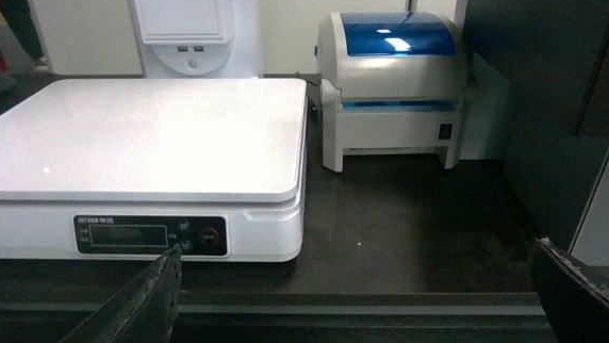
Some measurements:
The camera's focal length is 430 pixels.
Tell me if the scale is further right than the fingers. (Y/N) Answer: N
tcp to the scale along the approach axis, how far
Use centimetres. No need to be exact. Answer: 22 centimetres
